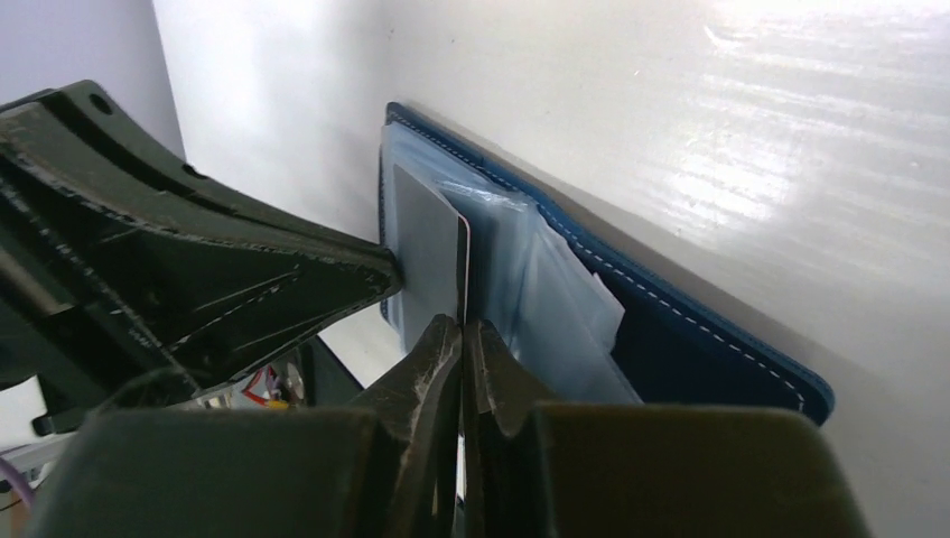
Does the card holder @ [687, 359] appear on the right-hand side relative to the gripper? yes
